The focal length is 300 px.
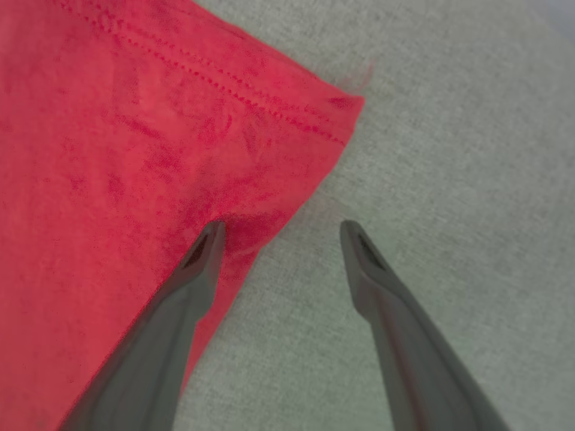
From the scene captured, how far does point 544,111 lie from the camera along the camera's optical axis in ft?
0.43

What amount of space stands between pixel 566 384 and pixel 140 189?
9.72 inches

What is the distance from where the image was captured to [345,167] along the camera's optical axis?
11.7 centimetres

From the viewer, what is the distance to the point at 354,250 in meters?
0.09

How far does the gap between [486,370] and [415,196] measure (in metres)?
0.10

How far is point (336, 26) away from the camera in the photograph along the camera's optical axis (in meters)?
0.11

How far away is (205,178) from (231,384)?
0.291ft

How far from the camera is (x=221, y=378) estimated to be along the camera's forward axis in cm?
12.3

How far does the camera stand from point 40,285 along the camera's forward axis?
0.336 ft

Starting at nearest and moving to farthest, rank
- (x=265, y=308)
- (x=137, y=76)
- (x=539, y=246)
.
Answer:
(x=137, y=76) < (x=265, y=308) < (x=539, y=246)

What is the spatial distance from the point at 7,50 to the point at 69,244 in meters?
0.07

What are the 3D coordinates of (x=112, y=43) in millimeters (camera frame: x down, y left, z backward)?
(-59, 60, -96)

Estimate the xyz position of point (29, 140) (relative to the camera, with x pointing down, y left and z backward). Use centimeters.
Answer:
(-2.6, 9.0, -9.6)

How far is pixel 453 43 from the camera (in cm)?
12.0

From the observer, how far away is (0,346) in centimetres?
10.3

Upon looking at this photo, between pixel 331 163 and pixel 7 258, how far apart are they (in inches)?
4.92

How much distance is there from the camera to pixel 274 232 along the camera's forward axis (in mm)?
115

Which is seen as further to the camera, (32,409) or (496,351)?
(496,351)

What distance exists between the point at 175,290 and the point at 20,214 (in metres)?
0.07

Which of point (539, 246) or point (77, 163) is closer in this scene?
point (77, 163)

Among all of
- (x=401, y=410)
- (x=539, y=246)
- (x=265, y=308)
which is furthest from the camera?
(x=539, y=246)

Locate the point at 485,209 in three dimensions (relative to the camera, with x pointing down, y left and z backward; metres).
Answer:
(-0.003, -0.089, -0.132)
